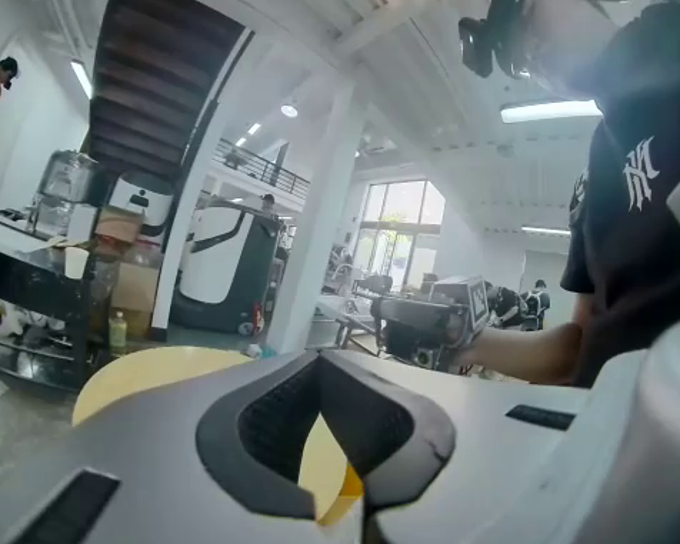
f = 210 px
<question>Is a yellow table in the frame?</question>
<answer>yes</answer>
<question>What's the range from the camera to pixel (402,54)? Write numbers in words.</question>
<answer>four feet</answer>
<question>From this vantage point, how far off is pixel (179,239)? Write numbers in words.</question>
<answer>four feet</answer>
